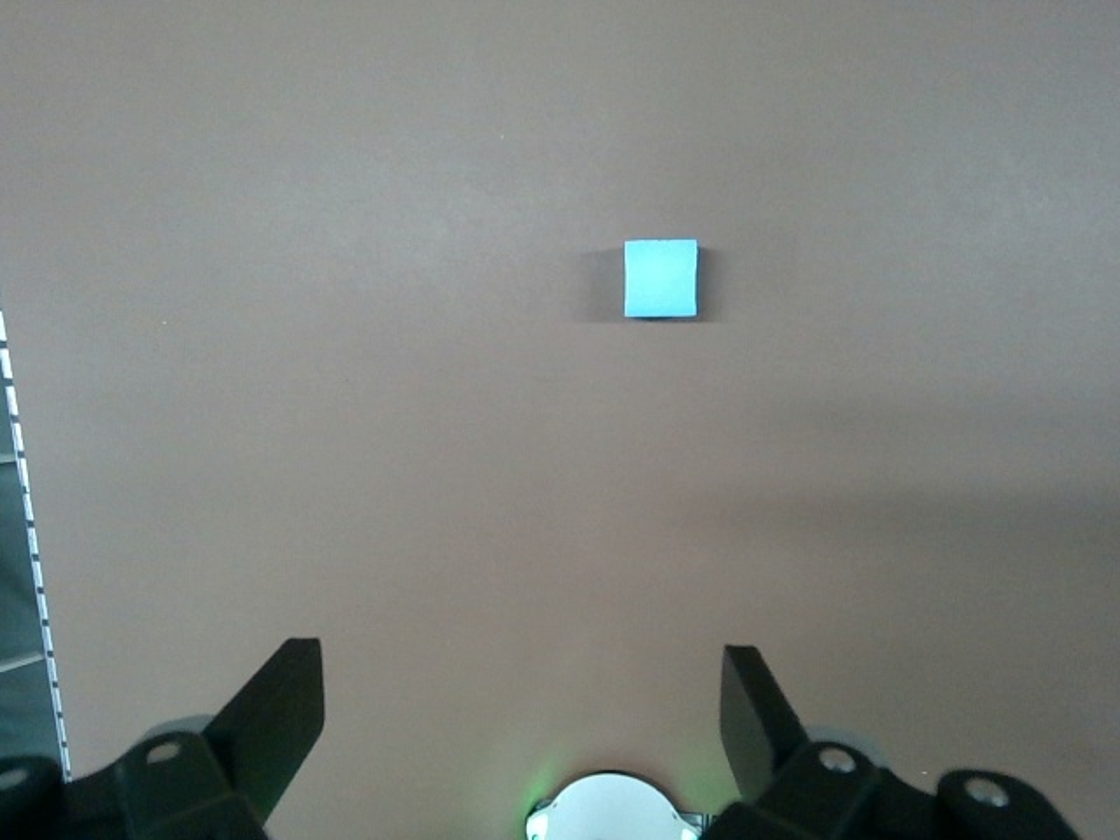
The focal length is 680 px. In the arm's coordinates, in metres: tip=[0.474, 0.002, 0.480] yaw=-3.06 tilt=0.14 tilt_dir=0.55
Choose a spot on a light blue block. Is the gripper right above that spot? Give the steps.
Light blue block: at (658, 263)
Going straight down, the gripper lands at: (619, 415)
Offset right in the picture ≈ 0.037 m
Offset up in the picture ≈ 0.132 m
Picture right, in the arm's axes = (cos(yaw), sin(yaw)) = (cos(-3.06), sin(-3.06)) = (-0.997, -0.082)
Picture up, in the arm's axes = (-sin(yaw), cos(yaw)) = (0.082, -0.997)
Move = offset right × picture right + offset up × picture up = 0.037 × (-0.997, -0.082) + 0.132 × (0.082, -0.997) = (-0.026, -0.135) m
Goal = tip + move = (0.474, 0.002) + (-0.026, -0.135) = (0.448, -0.133) m
Length of the move = √((-0.026)² + (-0.135)²) = 0.137 m
Lined up (within 0.02 m)? 0.137 ≥ 0.02, so no
